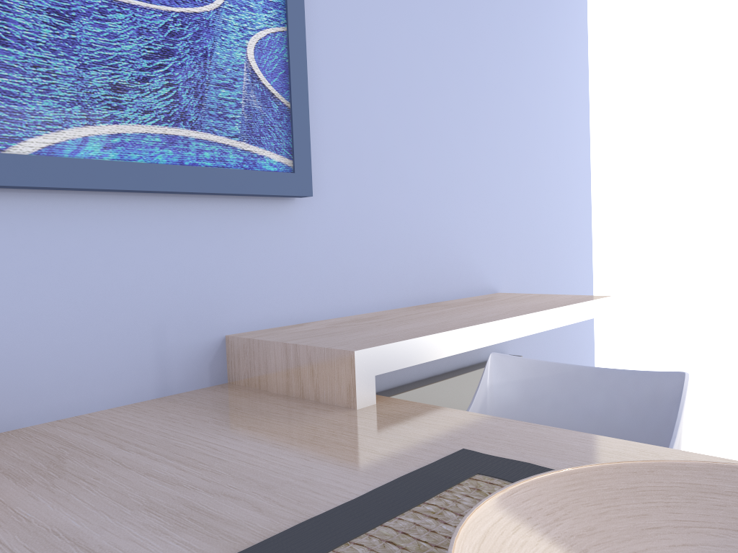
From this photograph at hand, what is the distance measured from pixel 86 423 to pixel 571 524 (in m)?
1.01

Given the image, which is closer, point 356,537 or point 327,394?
point 356,537

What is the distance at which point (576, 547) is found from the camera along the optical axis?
0.61 meters

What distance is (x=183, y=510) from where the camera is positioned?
84 cm

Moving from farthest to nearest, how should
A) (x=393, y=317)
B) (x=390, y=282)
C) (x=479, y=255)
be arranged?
(x=479, y=255), (x=390, y=282), (x=393, y=317)

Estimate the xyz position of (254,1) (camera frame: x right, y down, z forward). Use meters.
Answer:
(-0.29, -0.69, 1.60)

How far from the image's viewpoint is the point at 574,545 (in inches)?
24.0

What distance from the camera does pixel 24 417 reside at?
128 centimetres

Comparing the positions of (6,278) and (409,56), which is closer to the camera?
(6,278)

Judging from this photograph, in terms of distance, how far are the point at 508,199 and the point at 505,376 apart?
1.28 meters

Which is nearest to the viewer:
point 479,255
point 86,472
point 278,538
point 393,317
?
point 278,538

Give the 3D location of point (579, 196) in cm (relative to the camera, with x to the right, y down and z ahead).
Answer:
(102, -39, 309)

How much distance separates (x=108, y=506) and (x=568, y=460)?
665 millimetres

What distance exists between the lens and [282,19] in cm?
166

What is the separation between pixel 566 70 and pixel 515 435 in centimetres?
235

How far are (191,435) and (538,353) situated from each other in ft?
6.38

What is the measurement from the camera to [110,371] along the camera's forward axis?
1409mm

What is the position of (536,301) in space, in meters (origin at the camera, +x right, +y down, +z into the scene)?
(0.57, 0.08, 2.17)

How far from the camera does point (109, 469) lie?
1.01 meters

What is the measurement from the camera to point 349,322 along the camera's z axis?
1.78 metres

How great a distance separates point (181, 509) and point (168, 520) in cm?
3

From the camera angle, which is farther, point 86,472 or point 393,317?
point 393,317

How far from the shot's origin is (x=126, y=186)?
53.5 inches
